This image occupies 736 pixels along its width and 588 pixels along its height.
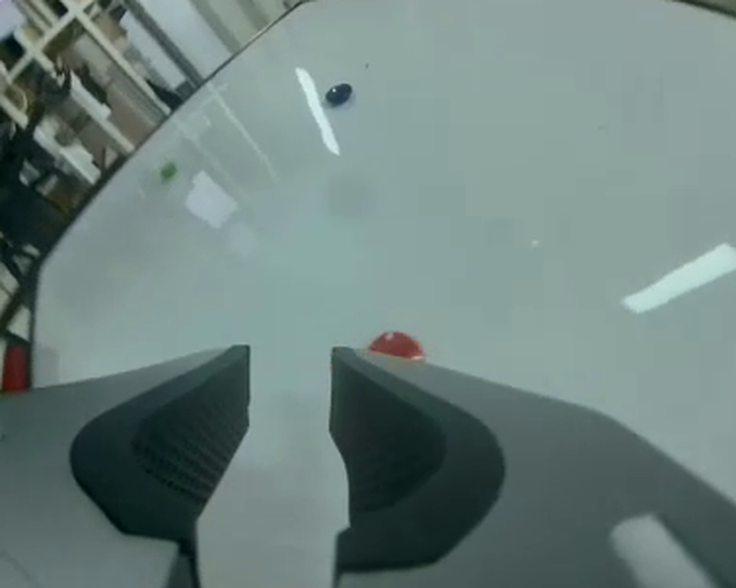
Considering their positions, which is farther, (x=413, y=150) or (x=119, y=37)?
(x=119, y=37)

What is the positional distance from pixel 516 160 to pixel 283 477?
9.49 inches

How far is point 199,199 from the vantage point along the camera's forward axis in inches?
10.86

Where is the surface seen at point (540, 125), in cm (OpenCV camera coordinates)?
(13.3, -11.2, 18.5)

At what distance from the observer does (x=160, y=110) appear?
5.278ft

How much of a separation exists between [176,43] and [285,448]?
2.794 meters

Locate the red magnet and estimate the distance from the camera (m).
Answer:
[396, 343], 0.163 m

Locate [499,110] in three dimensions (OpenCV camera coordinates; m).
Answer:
(0.111, -0.136, 0.201)

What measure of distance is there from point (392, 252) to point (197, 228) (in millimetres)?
201

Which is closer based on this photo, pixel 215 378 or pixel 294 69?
pixel 215 378

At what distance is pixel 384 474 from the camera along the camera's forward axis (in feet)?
0.318

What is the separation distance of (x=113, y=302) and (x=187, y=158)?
0.219 m

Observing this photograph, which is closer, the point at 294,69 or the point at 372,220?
the point at 372,220

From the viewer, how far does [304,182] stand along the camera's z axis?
0.770 feet

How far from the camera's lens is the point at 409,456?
8.5 centimetres

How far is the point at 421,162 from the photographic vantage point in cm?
20.6

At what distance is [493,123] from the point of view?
19.8cm

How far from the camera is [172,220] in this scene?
0.911ft
